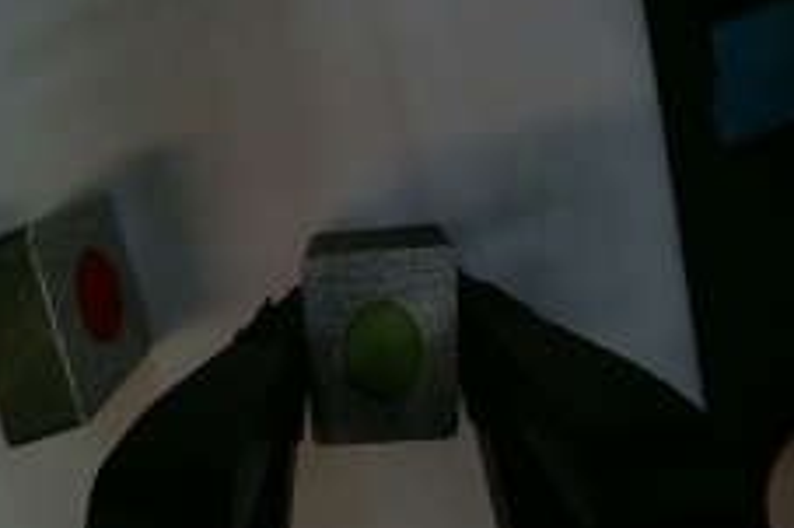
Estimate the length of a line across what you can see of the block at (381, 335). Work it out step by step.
Real span ≈ 3.3 cm
Edge pixels: (309, 340), (455, 331)
Span in the image = √((455 − 309)² + (340 − 331)²) = 146 px
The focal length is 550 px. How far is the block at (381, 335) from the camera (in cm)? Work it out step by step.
Depth = focal length × real span / span in the image = 550 × 3.3 / 146 = 12.4 cm
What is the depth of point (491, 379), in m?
0.11
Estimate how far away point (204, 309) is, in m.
0.15
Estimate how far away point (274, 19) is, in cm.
13.7
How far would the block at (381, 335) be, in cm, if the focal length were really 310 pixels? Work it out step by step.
Depth = focal length × real span / span in the image = 310 × 3.3 / 146 = 7.0 cm
